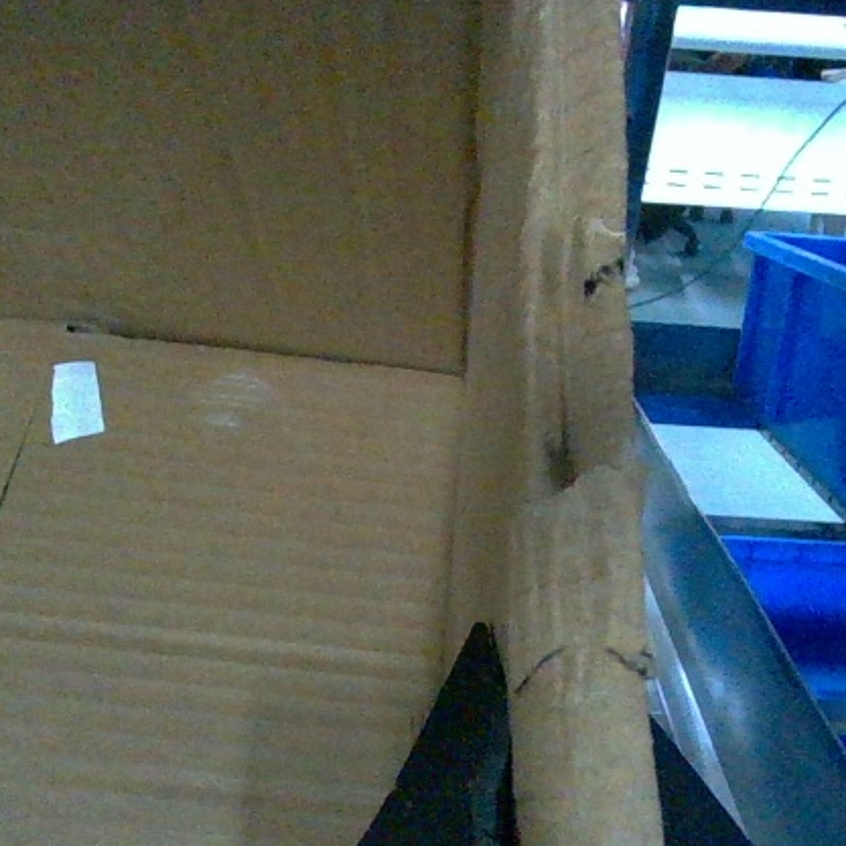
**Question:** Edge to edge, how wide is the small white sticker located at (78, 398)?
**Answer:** 1.6 cm

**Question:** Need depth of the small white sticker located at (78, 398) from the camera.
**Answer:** 27.9 cm

